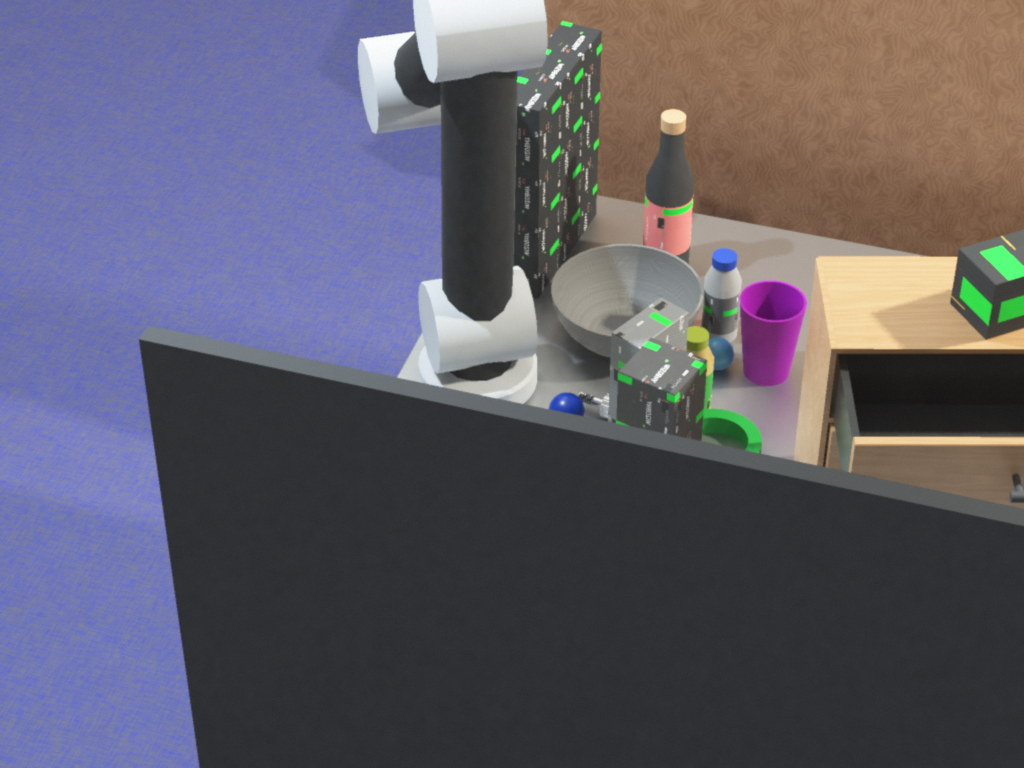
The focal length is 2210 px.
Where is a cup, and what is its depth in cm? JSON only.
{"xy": [770, 329], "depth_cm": 259.9}
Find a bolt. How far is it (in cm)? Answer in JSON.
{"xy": [596, 402], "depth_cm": 261.9}
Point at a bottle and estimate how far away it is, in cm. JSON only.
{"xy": [722, 296], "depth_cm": 268.1}
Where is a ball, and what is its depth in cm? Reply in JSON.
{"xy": [721, 352], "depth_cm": 266.5}
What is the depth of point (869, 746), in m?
1.974
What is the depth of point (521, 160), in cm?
267.1
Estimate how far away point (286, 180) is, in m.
4.459
